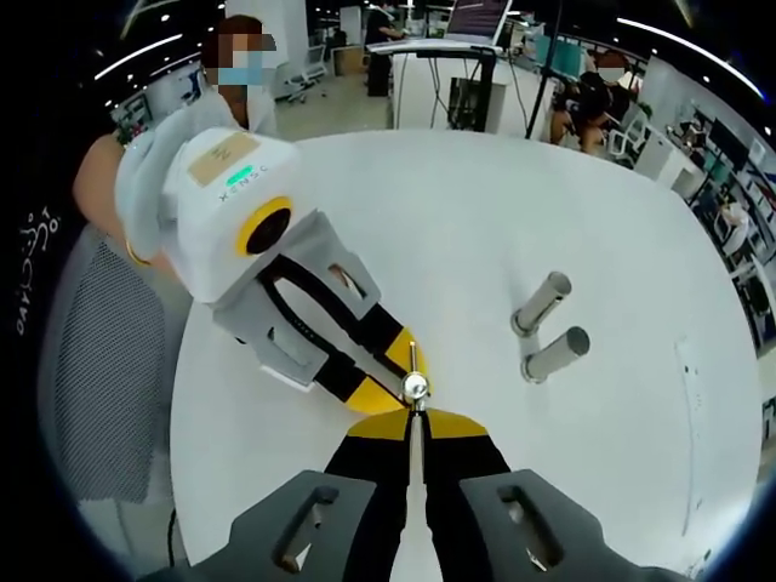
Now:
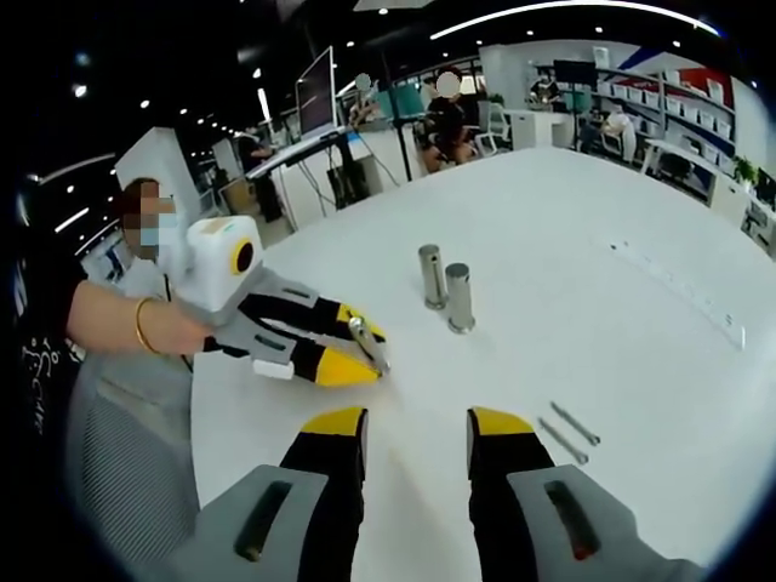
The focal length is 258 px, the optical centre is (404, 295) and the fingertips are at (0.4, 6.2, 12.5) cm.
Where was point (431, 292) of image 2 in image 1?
[527, 315]
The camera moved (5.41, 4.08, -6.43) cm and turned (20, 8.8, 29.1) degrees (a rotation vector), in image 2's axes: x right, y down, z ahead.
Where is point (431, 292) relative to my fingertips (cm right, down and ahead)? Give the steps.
Match in image 1: (527, 315)
Lens distortion: too large to triangulate
Depth ~ 25.1 cm
Right of the camera = (x - centre x) * depth / focal length = (431 - 404) * 25.1 / 258 = 2.6 cm
Down from the camera = (y - centre y) * depth / focal length = (292 - 295) * 25.1 / 258 = -0.3 cm
Offset = (right, down, depth) - fingertips = (2.6, -0.3, 25.1) - (0.4, 6.2, 12.5) = (2.2, -6.5, 12.6) cm
Is that point where the fingertips would close? no
